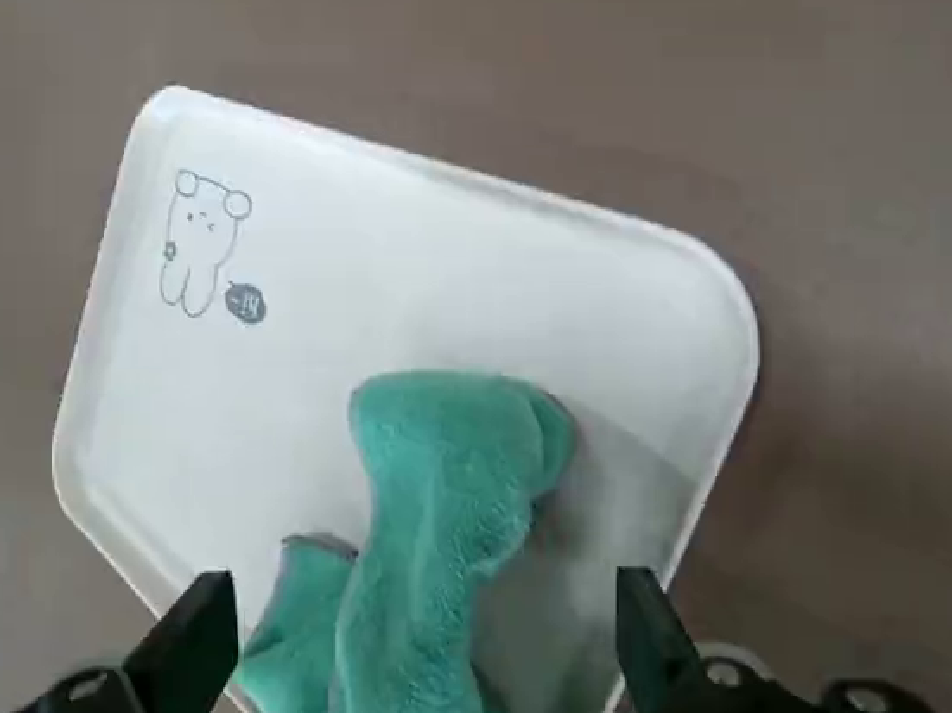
**Question:** How would the gripper need to translate, in its own coordinates, for its tips to touch the soft teal-green cloth at (460,449) in inches? Answer in JSON. Use signs: + is right and up and forward.
**Answer:** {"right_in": 0.2, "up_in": 0.9, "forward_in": 1.2}

